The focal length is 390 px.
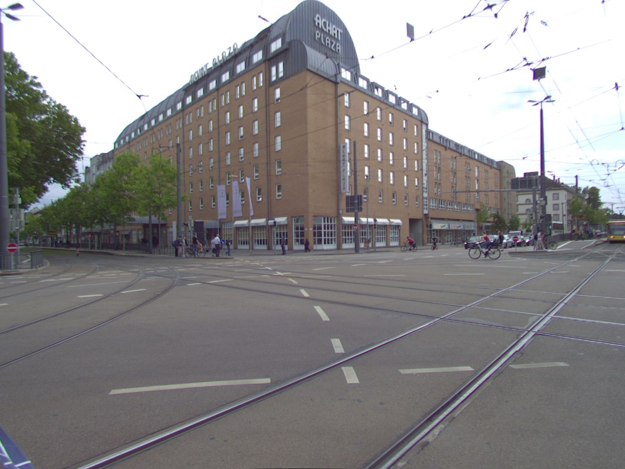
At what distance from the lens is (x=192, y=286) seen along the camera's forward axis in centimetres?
1219

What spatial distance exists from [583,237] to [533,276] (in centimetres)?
4376

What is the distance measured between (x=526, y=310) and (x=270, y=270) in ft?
39.9

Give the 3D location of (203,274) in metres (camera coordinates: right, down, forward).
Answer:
(-4.67, 1.66, 16.59)

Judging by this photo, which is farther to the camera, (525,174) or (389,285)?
(525,174)

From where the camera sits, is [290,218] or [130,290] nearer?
[130,290]

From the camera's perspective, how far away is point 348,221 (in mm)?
46786

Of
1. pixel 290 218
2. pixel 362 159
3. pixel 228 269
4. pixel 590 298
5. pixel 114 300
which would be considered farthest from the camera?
pixel 362 159

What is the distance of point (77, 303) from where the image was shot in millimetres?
9274

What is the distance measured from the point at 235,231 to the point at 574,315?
47.8 metres

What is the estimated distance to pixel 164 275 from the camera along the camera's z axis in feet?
53.8

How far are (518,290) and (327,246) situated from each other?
34.7 metres

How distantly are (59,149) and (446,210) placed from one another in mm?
60391

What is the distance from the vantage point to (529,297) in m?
9.09

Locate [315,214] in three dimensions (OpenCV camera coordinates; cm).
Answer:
(35, -216, 4285)

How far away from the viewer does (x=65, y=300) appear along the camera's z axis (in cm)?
976

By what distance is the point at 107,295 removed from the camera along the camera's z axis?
35.4 ft

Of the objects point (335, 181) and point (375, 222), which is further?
point (375, 222)

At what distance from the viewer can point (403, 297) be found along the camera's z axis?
952cm

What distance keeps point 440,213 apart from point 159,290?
211 ft

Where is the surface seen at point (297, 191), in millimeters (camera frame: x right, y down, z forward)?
(-1727, -4619, 43086)

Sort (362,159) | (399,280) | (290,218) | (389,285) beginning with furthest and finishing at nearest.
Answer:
(362,159)
(290,218)
(399,280)
(389,285)

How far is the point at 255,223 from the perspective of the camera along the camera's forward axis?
158ft
